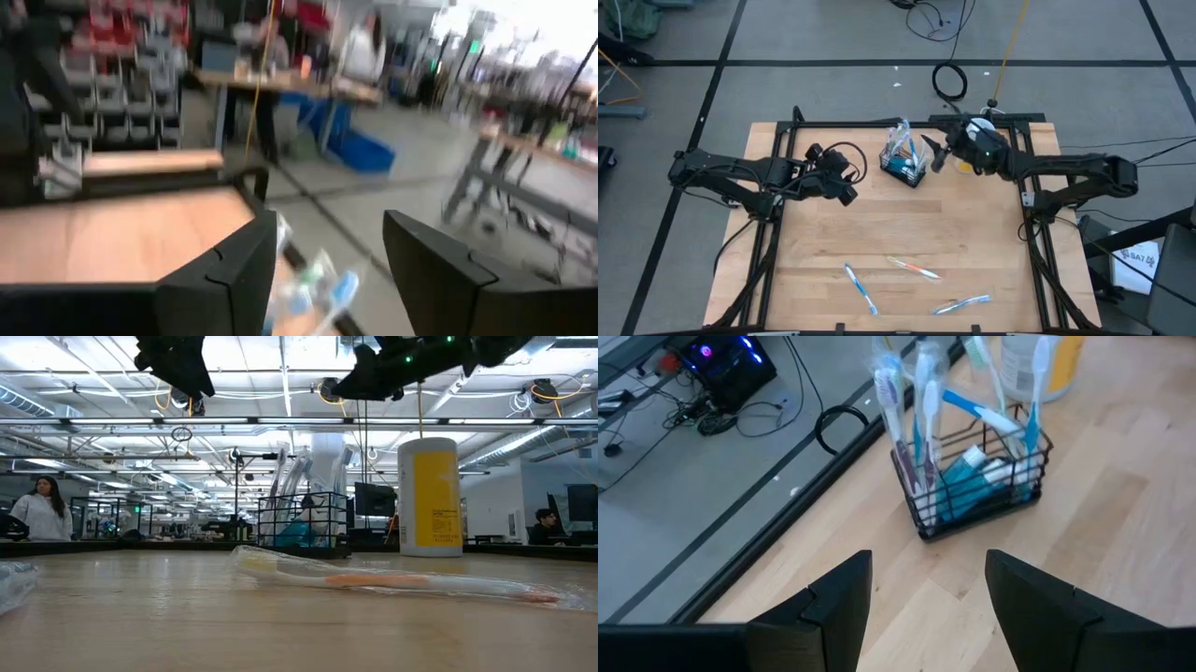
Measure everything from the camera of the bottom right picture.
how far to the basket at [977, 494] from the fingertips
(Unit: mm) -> 246
